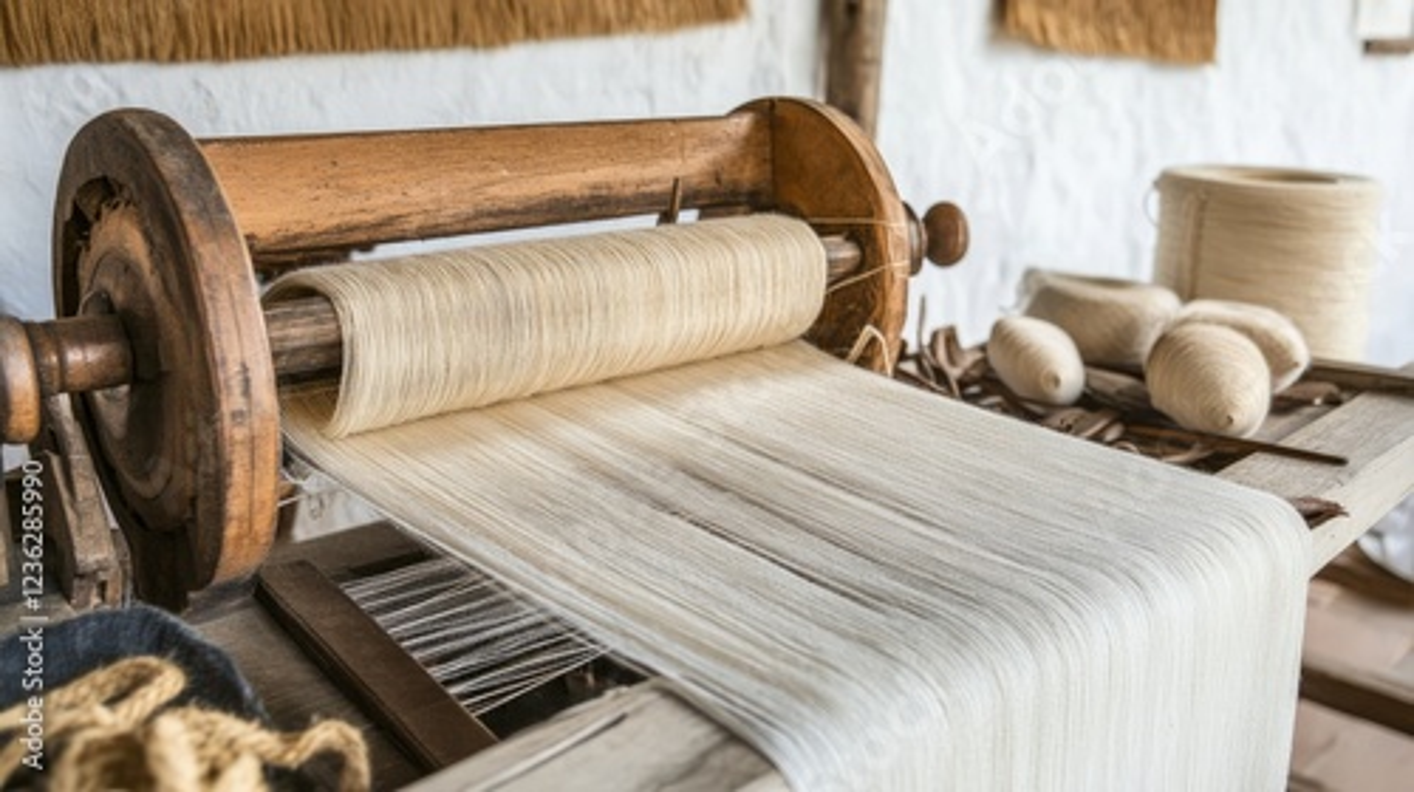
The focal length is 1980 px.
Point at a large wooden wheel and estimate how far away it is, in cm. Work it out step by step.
Pixel: (179, 354)
Edges: (128, 111), (207, 586)
Apparent size = sqrt((207 - 128)**2 + (586 - 111)**2) = 482 px
Physical size ~ 28.6 cm
Distance from the camera = focal length * physical size / apparent size = 1980 * 28.6 / 482 = 117.5 cm
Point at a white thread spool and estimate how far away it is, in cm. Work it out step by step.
Pixel: (1274, 244)
Edges: (1160, 205), (1367, 281)
Apparent size = sqrt((1367 - 1160)**2 + (281 - 205)**2) = 221 px
Physical size ~ 22.6 cm
Distance from the camera = focal length * physical size / apparent size = 1980 * 22.6 / 221 = 202.5 cm
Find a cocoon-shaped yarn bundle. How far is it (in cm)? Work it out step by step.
Pixel: (1101, 312)
Edges: (1022, 292), (1163, 326)
Apparent size = sqrt((1163 - 1022)**2 + (326 - 292)**2) = 145 px
Physical size ~ 13.3 cm
Distance from the camera = focal length * physical size / apparent size = 1980 * 13.3 / 145 = 181.6 cm
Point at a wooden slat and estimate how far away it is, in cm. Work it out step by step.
Pixel: (482, 176)
Edges: (227, 199), (770, 159)
Apparent size = sqrt((770 - 227)**2 + (199 - 159)**2) = 544 px
Physical size ~ 38.0 cm
Distance from the camera = focal length * physical size / apparent size = 1980 * 38.0 / 544 = 138.3 cm
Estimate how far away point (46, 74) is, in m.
1.539
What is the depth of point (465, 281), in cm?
129.6
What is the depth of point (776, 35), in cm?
208.3
